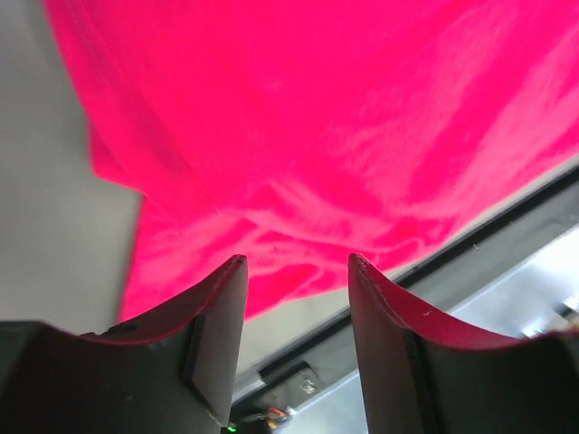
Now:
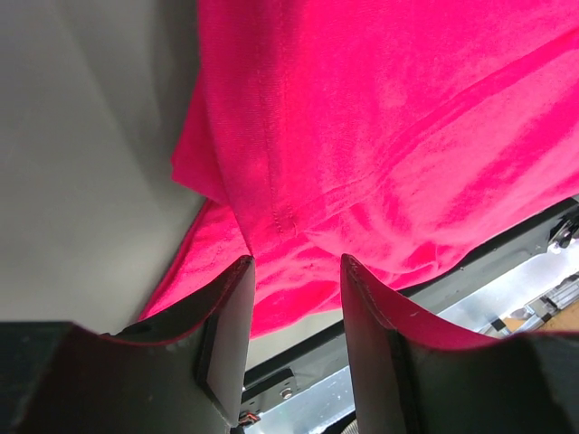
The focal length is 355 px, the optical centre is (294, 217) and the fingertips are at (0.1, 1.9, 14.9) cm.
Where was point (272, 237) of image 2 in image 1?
[196, 218]
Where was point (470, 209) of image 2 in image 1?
[440, 180]
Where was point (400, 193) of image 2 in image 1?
[346, 171]
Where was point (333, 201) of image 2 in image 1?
[248, 178]
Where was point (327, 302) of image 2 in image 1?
[308, 286]
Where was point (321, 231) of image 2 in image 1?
[251, 211]
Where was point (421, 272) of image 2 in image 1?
[406, 250]
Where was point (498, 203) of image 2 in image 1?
[466, 171]
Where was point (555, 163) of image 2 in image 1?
[521, 119]
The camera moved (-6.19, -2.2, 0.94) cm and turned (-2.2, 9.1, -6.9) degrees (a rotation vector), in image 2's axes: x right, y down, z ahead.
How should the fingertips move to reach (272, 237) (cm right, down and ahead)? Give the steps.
Match in image 1: (196, 218)
Lens distortion: small
Without the rotation = (196, 218) rotated by (2.2, -9.1, 6.9) degrees = (133, 188)
Shift in x = 133 - 272 = -139 px
Pixels from centre = 133 - 294 = -161 px
Depth = (focal length × move right - pixels from centre × move ahead) / shift = (355 × (-6.19) - (-161) × 0.94) / (-139) = (-2197.45 - (-151.34)) / (-139) = -2046.11 / (-139) = 14.7 cm
Right of the camera = (x - centre x) × depth / focal length = (272 - 294) × 14.7 / 355 = -0.9 cm
Down from the camera = (y - centre y) × depth / focal length = (237 - 217) × 14.7 / 355 = 0.8 cm
From the fingertips = (right, down, depth) - fingertips = (-0.9, 0.8, 14.7) - (0.1, 1.9, 14.9) = (-1.0, -1.1, -0.2) cm
Would closing now pinch that exact spot? maybe
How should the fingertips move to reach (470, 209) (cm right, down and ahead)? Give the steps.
Match in image 1: (440, 180)
Lens distortion: small
Without the rotation = (440, 180) rotated by (2.2, -9.1, 6.9) degrees = (382, 182)
Shift in x = 382 - 470 = -88 px
Pixels from centre = 382 - 294 = 88 px
Depth = (focal length × move right - pixels from centre × move ahead) / shift = (355 × (-6.19) - 88 × 0.94) / (-88) = (-2197.45 - 82.72) / (-88) = -2280.17 / (-88) = 25.9 cm
Right of the camera ≈ 13.0 cm
Down from the camera ≈ -0.6 cm
From the fingertips = (right, down, depth) - fingertips = (13.0, -0.6, 25.9) - (0.1, 1.9, 14.9) = (12.9, -2.5, 11.0) cm
Would closing now pinch that exact spot? no
